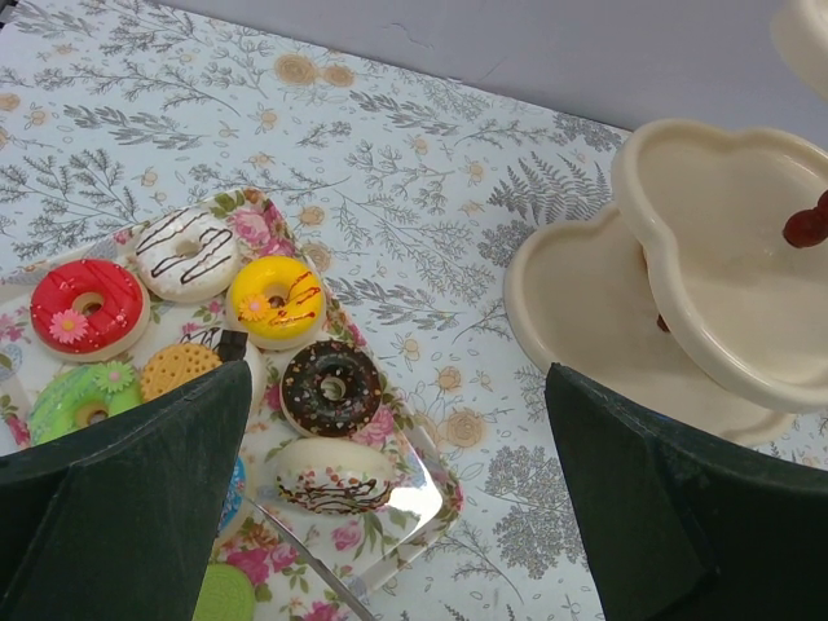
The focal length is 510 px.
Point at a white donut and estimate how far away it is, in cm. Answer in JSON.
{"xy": [188, 258], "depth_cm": 34.4}
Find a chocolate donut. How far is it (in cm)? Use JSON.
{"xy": [326, 368], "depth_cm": 33.9}
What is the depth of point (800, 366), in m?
0.30
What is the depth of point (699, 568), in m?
0.07
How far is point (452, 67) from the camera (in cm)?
50.8
